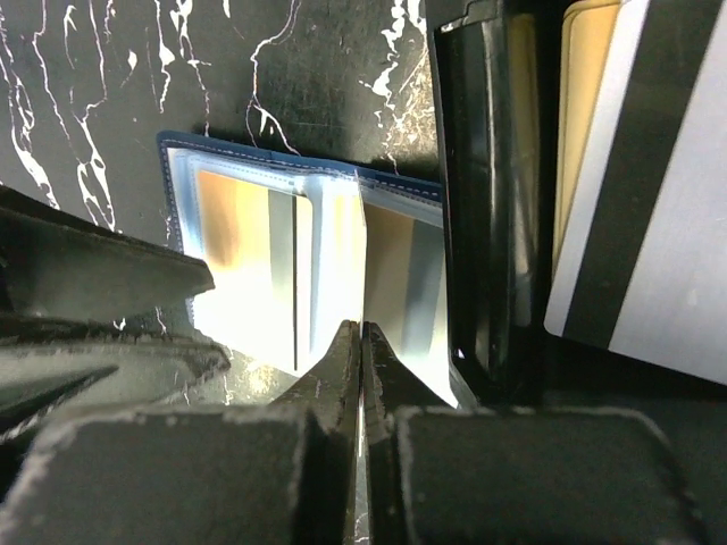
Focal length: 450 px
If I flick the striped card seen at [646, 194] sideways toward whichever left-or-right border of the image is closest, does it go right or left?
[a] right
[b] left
a
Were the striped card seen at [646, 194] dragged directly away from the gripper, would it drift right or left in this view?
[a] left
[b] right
b
